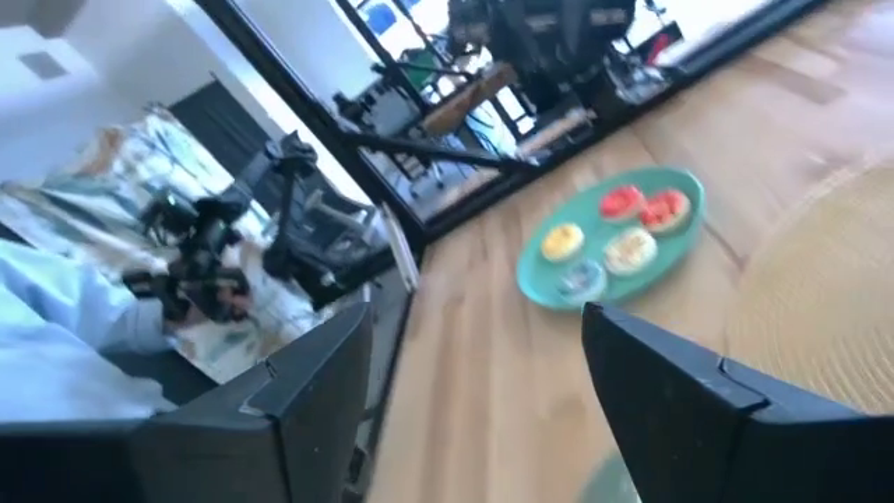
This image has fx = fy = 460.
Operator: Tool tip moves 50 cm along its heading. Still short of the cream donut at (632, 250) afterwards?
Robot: no
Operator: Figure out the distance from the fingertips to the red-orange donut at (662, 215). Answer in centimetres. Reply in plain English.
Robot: The distance from the fingertips to the red-orange donut at (662, 215) is 37.1 cm.
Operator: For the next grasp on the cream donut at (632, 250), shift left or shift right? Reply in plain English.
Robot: For alignment with the cream donut at (632, 250), the direction of travel is right.
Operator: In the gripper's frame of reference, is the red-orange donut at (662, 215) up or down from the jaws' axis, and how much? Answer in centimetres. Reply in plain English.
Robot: The up/down move of the end effector in its own frame that lines it up with the red-orange donut at (662, 215) is 6.2 cm down.
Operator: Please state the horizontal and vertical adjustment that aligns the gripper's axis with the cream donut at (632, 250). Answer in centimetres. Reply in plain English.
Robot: The sideways and vertical offset from the gripper's axis to the cream donut at (632, 250) is 15.7 cm right and 8.8 cm down.
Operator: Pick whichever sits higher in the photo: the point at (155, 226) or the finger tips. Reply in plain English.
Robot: The point at (155, 226) is higher in the photo.
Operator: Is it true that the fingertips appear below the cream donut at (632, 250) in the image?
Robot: Yes.
